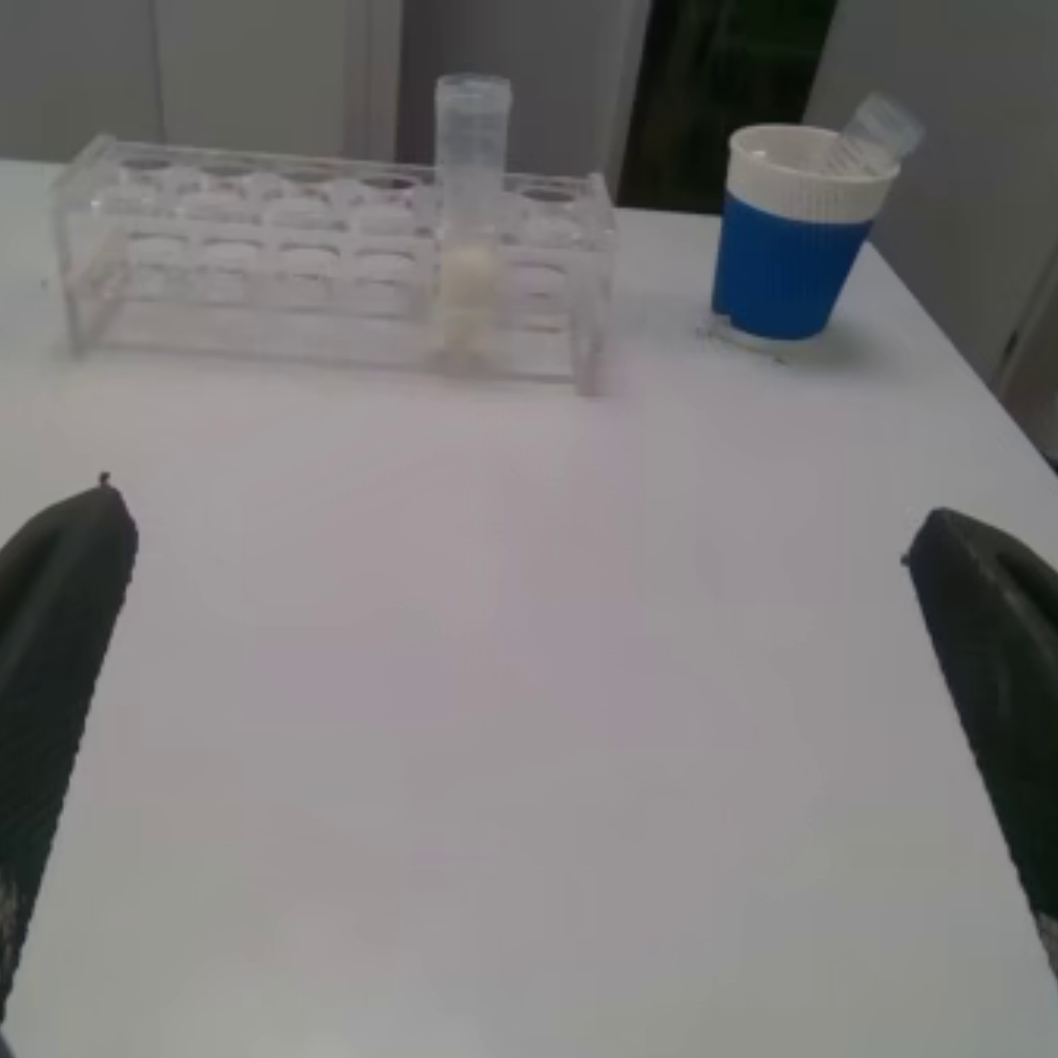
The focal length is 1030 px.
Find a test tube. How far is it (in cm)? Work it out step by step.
Location: (477, 96)
Opposite edges: (472, 77), (472, 351)
Span in pixels = 351 - 77 = 274 px
True span: about 11.3 cm
Depth = focal length * true span / span in pixels = 1030 * 11.3 / 274 = 42.5 cm
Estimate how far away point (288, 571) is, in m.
0.350
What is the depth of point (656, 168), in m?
2.669
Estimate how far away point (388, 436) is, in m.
0.422
